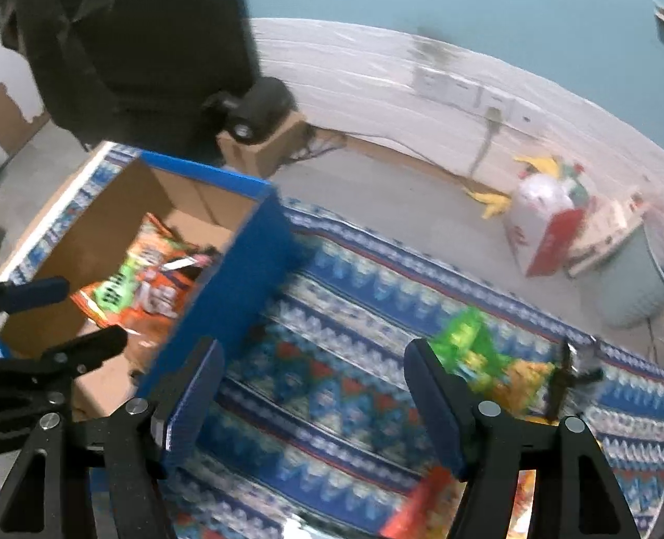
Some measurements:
the spot at <46, 179> vs the spot at <202, 137> farther: The spot at <46, 179>
the spot at <510, 373> camera range: 9.9 inches
lens-to-spot at <407, 136> distance: 33.5 inches
